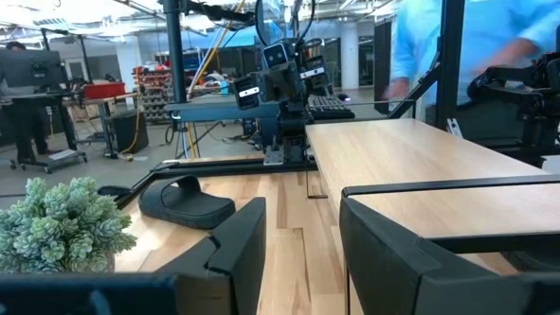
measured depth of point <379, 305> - 0.074 m.
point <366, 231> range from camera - 0.081 m.
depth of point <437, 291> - 0.053 m.
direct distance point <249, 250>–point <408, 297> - 0.036 m.
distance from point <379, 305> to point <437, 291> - 0.025 m.
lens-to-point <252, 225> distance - 0.081 m.
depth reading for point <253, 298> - 0.080 m.
